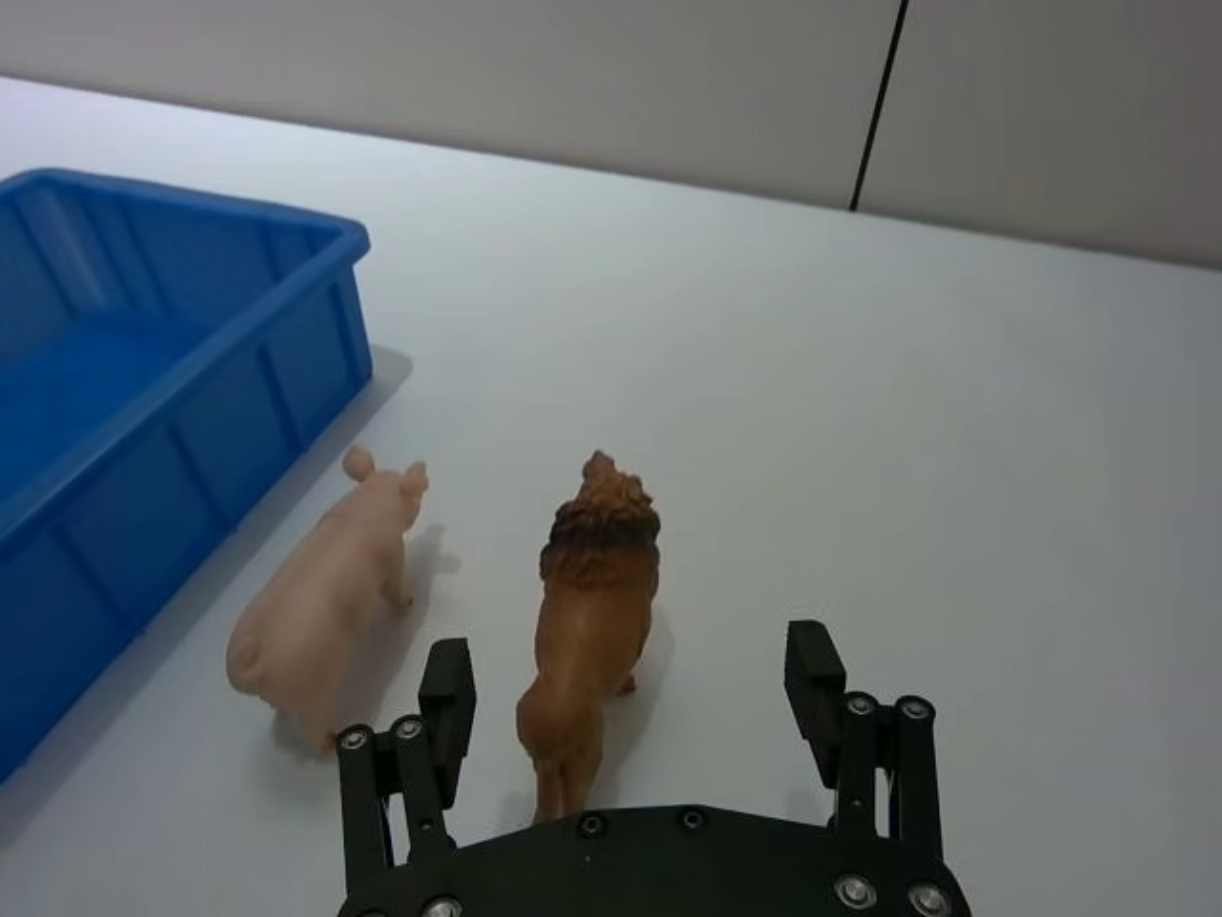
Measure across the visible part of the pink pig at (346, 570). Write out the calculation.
True span ≈ 8.4 cm
Edges: (271, 708), (401, 470)
Apparent span = √((401 − 271)² + (708 − 470)²) = 271 px
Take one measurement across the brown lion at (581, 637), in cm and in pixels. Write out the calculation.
True span ≈ 2.9 cm
Edges: (536, 631), (642, 647)
Apparent span = √((642 − 536)² + (647 − 631)²) = 107 px
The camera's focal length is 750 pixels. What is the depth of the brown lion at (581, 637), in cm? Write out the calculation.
Distance = focal length × true span / apparent span = 750 × 2.9 / 107 = 20.3 cm
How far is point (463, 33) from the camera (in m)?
0.504
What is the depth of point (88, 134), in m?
0.562
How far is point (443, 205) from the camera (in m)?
0.488
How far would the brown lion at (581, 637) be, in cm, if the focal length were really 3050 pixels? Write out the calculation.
Distance = focal length × true span / apparent span = 3050 × 2.9 / 107 = 82.7 cm
